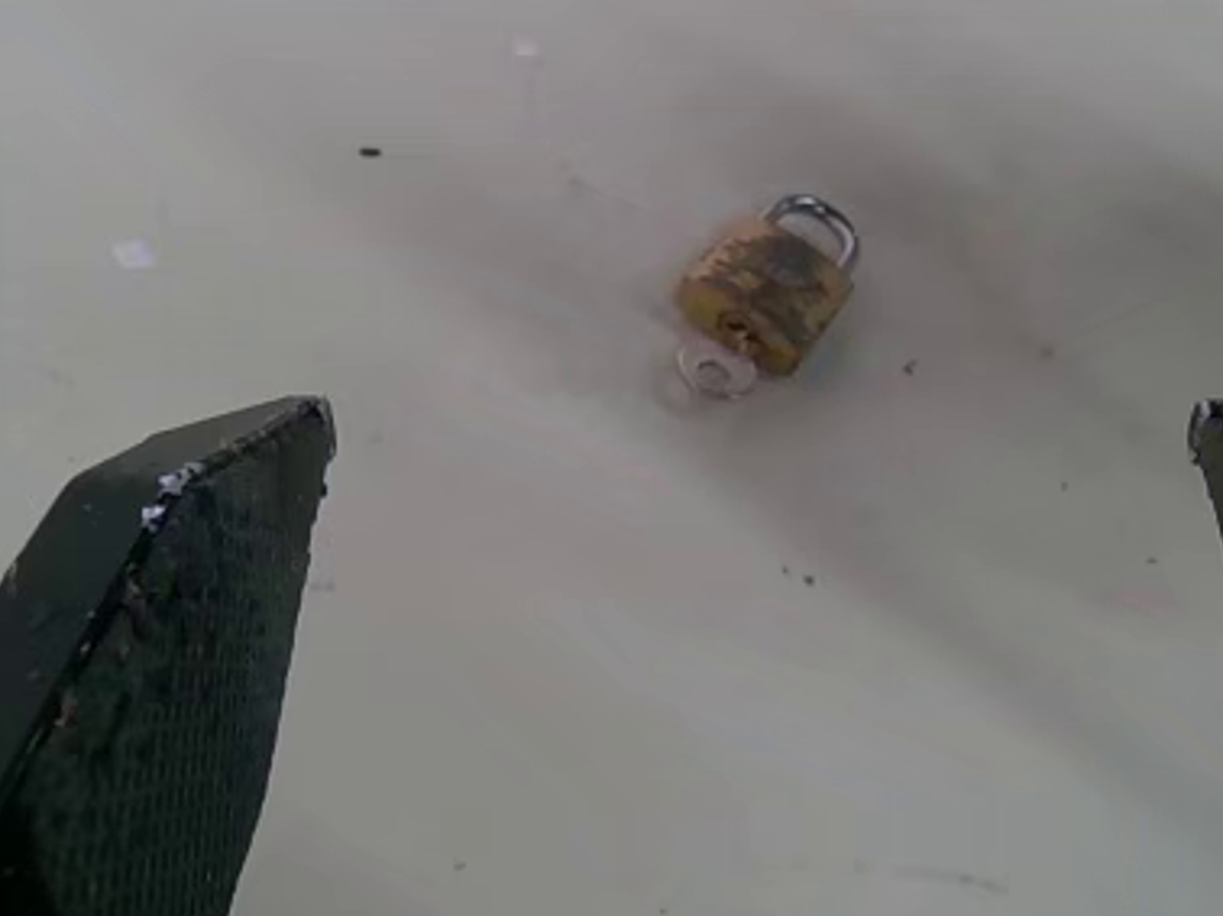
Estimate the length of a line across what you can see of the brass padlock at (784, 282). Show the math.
True size ~ 2.2 cm
Endpoints: (723, 238), (833, 318)
Apparent size = sqrt((833 - 723)**2 + (318 - 238)**2) = 136 px
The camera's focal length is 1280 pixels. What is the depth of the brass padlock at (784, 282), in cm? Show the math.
Distance from the camera = focal length * true size / apparent size = 1280 * 2.2 / 136 = 20.7 cm
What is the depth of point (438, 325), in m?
0.194
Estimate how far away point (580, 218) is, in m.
0.220
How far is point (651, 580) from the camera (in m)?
0.174
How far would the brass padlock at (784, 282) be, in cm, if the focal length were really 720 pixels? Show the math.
Distance from the camera = focal length * true size / apparent size = 720 * 2.2 / 136 = 11.6 cm
